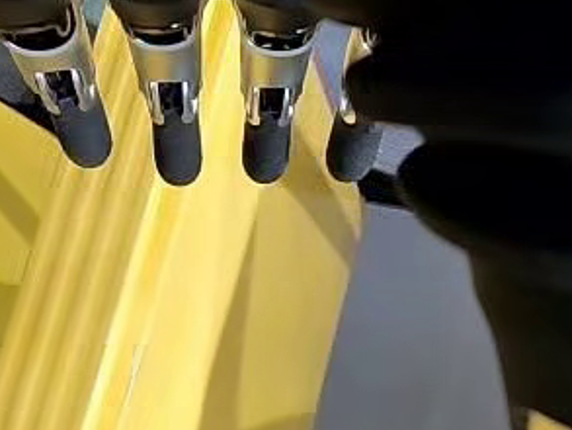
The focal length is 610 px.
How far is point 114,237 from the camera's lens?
0.614 feet

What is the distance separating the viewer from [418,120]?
0.205ft

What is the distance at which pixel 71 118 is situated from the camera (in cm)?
14.6

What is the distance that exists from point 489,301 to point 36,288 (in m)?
0.160

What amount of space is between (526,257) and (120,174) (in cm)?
15.3

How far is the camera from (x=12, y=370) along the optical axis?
185mm

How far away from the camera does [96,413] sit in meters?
0.178

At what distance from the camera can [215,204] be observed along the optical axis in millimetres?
228

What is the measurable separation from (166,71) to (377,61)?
89 millimetres

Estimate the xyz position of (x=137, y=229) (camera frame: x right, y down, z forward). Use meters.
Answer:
(-0.046, 0.004, 0.187)

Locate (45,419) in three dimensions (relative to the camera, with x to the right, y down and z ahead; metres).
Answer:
(-0.075, 0.064, 0.178)

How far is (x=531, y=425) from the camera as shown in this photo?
0.230 feet

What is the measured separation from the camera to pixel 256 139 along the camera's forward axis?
0.171 m

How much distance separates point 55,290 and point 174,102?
77 millimetres

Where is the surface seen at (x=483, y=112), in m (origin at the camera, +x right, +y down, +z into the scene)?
(0.017, -0.008, 0.056)

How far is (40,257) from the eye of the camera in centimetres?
19.1
